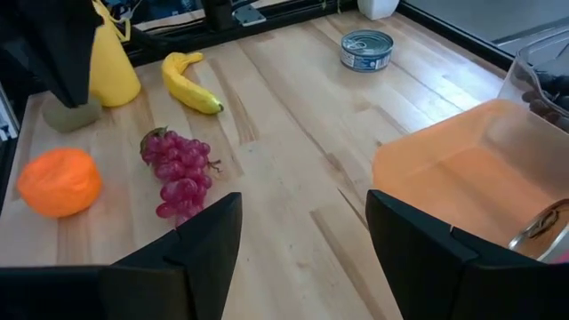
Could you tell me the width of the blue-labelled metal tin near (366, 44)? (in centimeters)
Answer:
It's about 7.7cm across.
